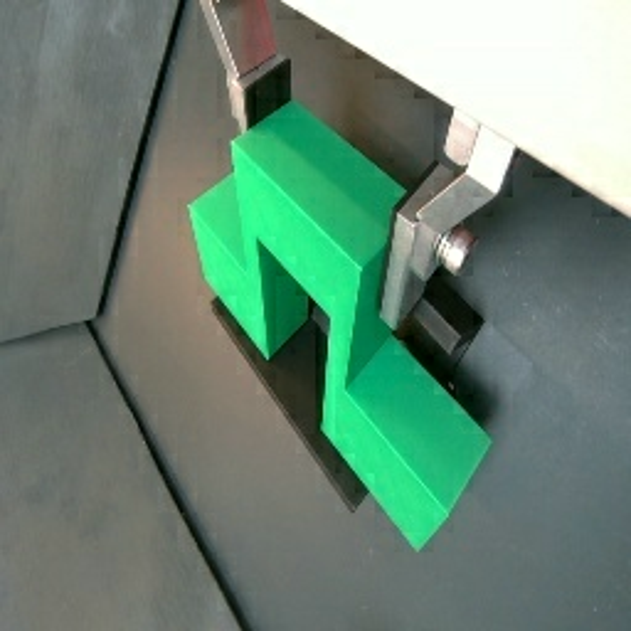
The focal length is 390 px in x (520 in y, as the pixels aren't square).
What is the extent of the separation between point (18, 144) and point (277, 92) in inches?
10.77

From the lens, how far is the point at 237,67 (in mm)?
134

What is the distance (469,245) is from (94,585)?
0.324 metres

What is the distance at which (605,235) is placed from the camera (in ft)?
0.501

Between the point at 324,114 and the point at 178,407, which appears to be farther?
the point at 178,407

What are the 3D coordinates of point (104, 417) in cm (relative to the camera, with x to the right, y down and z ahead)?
(-18.2, 6.9, 34.2)

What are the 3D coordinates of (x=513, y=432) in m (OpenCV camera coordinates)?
(0.094, 0.041, 0.176)

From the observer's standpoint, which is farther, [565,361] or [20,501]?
[20,501]

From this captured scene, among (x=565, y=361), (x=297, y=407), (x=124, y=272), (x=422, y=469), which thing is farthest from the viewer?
(x=124, y=272)

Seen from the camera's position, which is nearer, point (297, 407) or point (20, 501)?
point (297, 407)

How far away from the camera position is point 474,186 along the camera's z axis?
95 millimetres

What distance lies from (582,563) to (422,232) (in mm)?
144

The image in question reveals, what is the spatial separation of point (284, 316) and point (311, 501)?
9.7 centimetres

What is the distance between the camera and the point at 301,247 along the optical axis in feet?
0.438

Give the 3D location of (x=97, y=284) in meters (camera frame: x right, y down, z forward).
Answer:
(-0.195, -0.021, 0.352)

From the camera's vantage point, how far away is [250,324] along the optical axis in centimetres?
20.5

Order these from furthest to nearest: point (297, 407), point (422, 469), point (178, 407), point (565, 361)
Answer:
point (178, 407) → point (297, 407) → point (565, 361) → point (422, 469)

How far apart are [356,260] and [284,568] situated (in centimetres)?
20.3

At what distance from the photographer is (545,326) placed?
166mm

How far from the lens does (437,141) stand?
0.187 meters

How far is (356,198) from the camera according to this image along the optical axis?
0.418 ft

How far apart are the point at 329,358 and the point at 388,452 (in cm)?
3.6

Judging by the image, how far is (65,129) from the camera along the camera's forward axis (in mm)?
302
